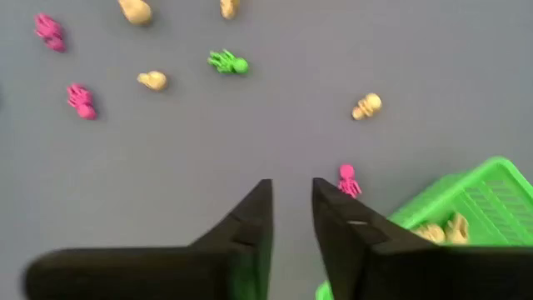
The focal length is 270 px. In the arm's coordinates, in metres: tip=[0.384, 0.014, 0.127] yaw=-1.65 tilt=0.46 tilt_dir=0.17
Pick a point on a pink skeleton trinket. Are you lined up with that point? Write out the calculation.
Pink skeleton trinket: pixel (80, 97)
Where the gripper would land: (295, 184)
Error right in the picture ≈ -0.194 m
Error up in the picture ≈ 0.077 m
Picture right, in the arm's axes = (cos(yaw), sin(yaw)) = (cos(-1.65), sin(-1.65)) = (-0.079, -0.997)
Picture up, in the arm's axes = (-sin(yaw), cos(yaw)) = (0.997, -0.079)
Move = error right · picture right + error up · picture up = -0.194 · (-0.079, -0.997) + 0.077 · (0.997, -0.079) = (0.092, 0.187) m
Goal = tip + move = (0.384, 0.014) + (0.092, 0.187) = (0.476, 0.201) m
Length of the move = √(0.092² + 0.187²) = 0.208 m
Lined up (within 0.02 m)? 0.208 ≥ 0.02, so no
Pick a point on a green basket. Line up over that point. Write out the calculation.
Green basket: pixel (487, 192)
Where the gripper would land: (295, 184)
Error right in the picture ≈ 0.137 m
Error up in the picture ≈ -0.004 m
Picture right, in the arm's axes = (cos(yaw), sin(yaw)) = (cos(-1.65), sin(-1.65)) = (-0.079, -0.997)
Picture up, in the arm's axes = (-sin(yaw), cos(yaw)) = (0.997, -0.079)
Move = error right · picture right + error up · picture up = 0.137 · (-0.079, -0.997) + (-0.004) · (0.997, -0.079) = (-0.015, -0.136) m
Goal = tip + move = (0.384, 0.014) + (-0.015, -0.136) = (0.369, -0.122) m
Length of the move = √((-0.015)² + (-0.136)²) = 0.137 m
Lined up already (within 0.02 m)? 0.137 ≥ 0.02, so no
